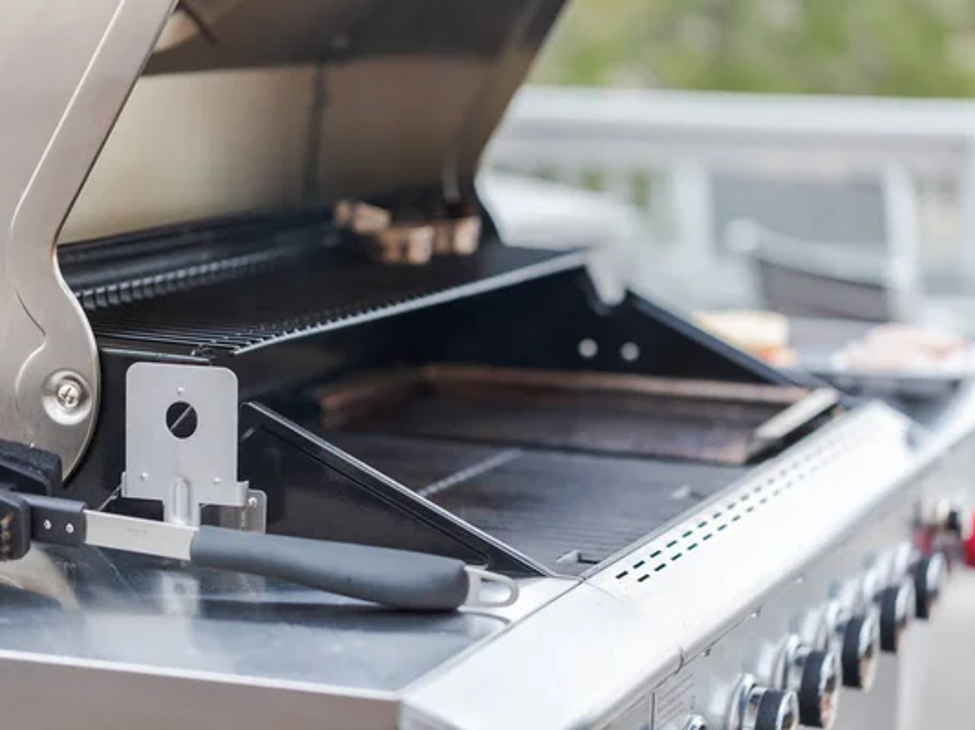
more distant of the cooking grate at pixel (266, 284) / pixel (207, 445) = The cooking grate at pixel (266, 284)
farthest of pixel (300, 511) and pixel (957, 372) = Pixel (957, 372)
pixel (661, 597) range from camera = 6 feet
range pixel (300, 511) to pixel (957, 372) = 3 feet
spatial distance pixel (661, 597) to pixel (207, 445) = 1 foot
